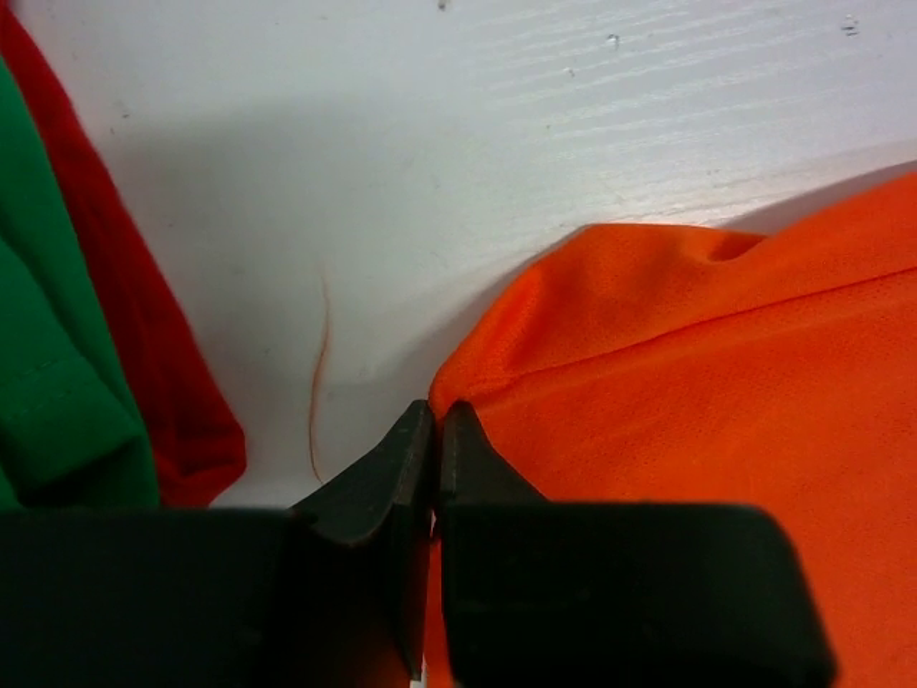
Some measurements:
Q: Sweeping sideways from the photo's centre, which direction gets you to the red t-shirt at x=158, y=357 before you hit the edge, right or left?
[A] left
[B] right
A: [A]
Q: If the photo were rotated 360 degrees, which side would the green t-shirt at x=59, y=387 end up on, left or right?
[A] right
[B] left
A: [B]
